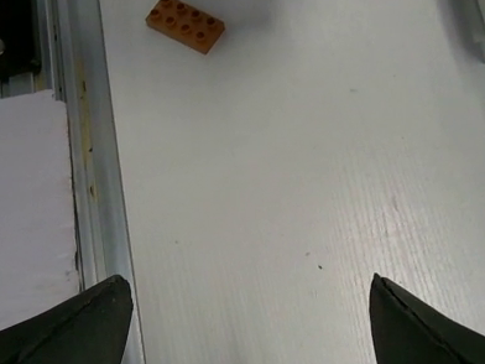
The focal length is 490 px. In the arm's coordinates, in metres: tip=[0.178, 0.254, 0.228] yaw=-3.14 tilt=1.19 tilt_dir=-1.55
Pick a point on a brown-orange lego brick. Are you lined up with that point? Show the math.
Brown-orange lego brick: pixel (175, 19)
Going straight down, the gripper lands at: (272, 343)
Error right in the picture ≈ -0.087 m
Error up in the picture ≈ 0.274 m
Picture right, in the arm's axes = (cos(yaw), sin(yaw)) = (cos(-3.14), sin(-3.14)) = (-1.000, -0.002)
Picture up, in the arm's axes = (-sin(yaw), cos(yaw)) = (0.002, -1.000)
Move = error right × picture right + error up × picture up = -0.087 × (-1.000, -0.002) + 0.274 × (0.002, -1.000) = (0.088, -0.274) m
New position = tip + move = (0.178, 0.254) + (0.088, -0.274) = (0.266, -0.020) m
Length of the move = √(0.088² + (-0.274)²) = 0.288 m
Lined up (within 0.02 m)? 0.288 ≥ 0.02, so no
